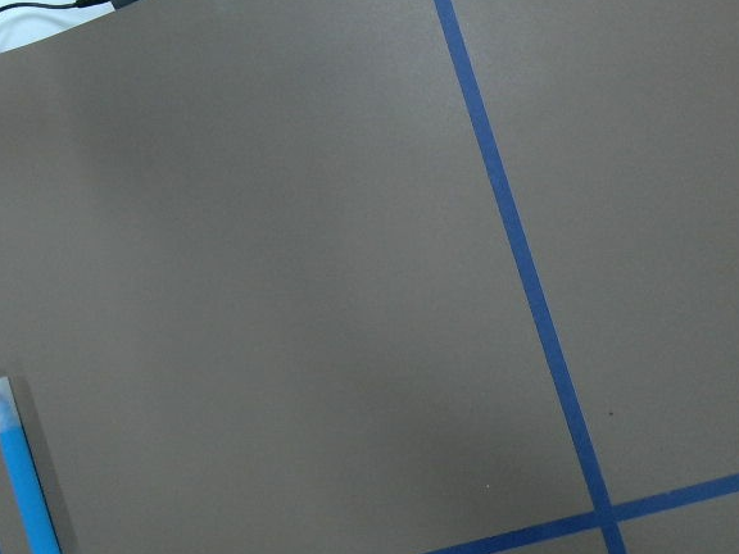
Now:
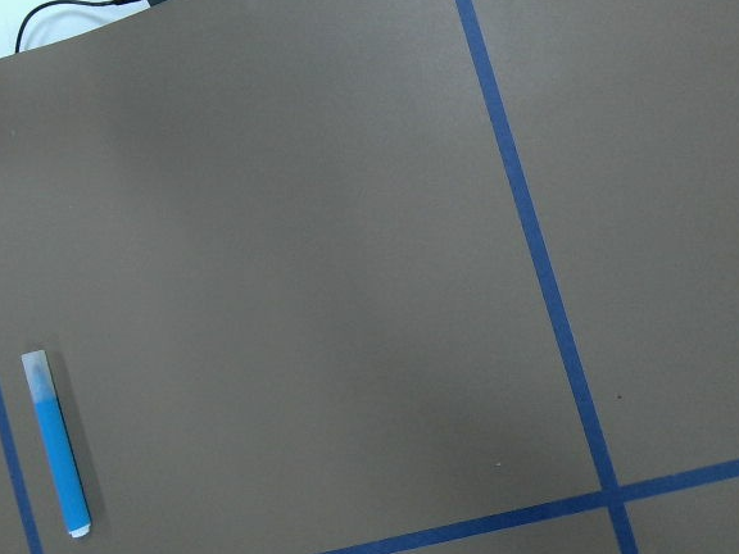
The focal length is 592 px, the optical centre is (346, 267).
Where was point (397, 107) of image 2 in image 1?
[375, 114]
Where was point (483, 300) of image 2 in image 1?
[469, 316]
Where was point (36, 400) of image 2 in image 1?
[0, 430]
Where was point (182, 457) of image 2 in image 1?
[157, 486]
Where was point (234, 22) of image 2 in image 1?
[202, 26]
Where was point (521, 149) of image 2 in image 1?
[505, 157]
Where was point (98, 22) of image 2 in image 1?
[60, 26]
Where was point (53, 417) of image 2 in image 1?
[18, 447]
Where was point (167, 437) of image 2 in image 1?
[140, 466]
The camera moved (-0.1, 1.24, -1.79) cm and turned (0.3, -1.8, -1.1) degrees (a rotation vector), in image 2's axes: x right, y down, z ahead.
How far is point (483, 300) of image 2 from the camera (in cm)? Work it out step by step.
Match in image 1: (469, 316)
Lens distortion: small
Without the rotation = (469, 316) rotated by (-0.3, 1.8, 1.1) degrees = (488, 322)
Disparity in y = 322 - 300 = 22 px
Pixels from centre = 322 - 267 = 55 px
Depth = (focal length * move down - pixels from centre * move ahead) / disparity = (592 * 1.24 - 55 * (-1.79)) / 22 = (734.08 - (-98.45)) / 22 = 832.53 / 22 = 37.8 cm
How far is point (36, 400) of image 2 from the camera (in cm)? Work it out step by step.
Match in image 1: (0, 430)
Lens distortion: small
Without the rotation = (0, 430) rotated by (-0.3, 1.8, 1.1) degrees = (21, 424)
Disparity in y = 424 - 400 = 24 px
Pixels from centre = 424 - 267 = 157 px
Depth = (focal length * move down - pixels from centre * move ahead) / disparity = (592 * 1.24 - 157 * (-1.79)) / 24 = (734.08 - (-281.03)) / 24 = 1015.11 / 24 = 42.3 cm
